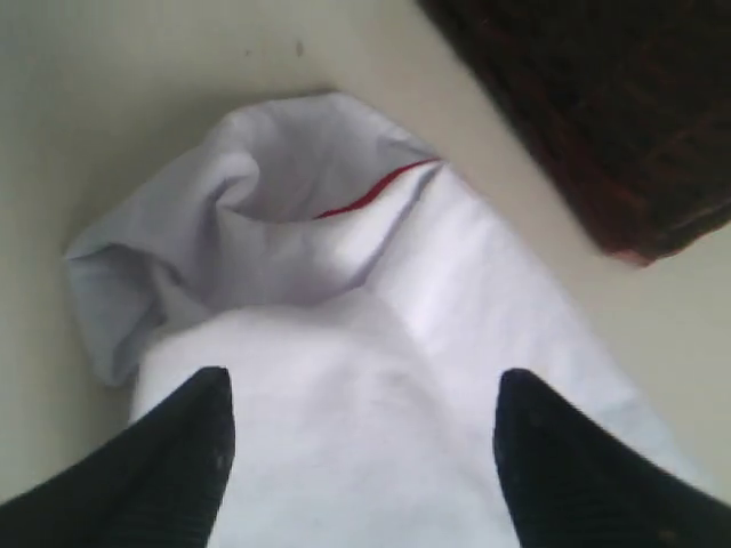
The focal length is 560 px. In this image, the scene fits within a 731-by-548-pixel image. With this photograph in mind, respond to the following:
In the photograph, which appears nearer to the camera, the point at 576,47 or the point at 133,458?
the point at 133,458

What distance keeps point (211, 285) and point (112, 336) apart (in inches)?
1.93

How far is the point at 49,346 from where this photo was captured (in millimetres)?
253

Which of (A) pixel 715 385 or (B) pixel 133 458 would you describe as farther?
(A) pixel 715 385

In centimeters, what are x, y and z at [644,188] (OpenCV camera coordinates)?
(15.2, -3.4, 30.8)

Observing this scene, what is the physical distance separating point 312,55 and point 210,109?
7.5 cm

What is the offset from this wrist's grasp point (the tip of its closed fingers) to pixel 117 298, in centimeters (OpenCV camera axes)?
(-11.7, -1.2, 14.5)

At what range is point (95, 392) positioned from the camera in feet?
0.825

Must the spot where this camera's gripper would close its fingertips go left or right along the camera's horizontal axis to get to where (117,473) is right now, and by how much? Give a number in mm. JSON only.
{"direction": "left", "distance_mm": 35}

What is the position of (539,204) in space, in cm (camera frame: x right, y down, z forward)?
(11.0, -2.9, 35.2)

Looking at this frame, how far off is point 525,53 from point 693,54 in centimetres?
9.9

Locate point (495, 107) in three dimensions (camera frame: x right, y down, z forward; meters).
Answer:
(0.086, -0.095, 0.371)

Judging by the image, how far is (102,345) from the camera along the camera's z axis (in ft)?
0.846

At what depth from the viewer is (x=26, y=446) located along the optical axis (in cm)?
23.7

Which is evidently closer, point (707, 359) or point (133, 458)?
point (133, 458)

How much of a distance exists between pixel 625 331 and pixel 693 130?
123 mm

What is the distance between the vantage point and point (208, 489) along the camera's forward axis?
10.2 centimetres

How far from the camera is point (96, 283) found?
265 mm

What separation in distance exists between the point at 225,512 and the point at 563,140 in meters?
0.269

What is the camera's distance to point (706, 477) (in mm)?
316

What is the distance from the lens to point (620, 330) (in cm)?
33.6

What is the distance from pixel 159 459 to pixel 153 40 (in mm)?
299

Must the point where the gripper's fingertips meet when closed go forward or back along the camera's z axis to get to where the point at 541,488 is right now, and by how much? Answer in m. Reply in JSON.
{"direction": "back", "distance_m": 0.025}

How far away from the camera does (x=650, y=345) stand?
1.109 feet

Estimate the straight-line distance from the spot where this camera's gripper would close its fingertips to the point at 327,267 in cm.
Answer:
11.3
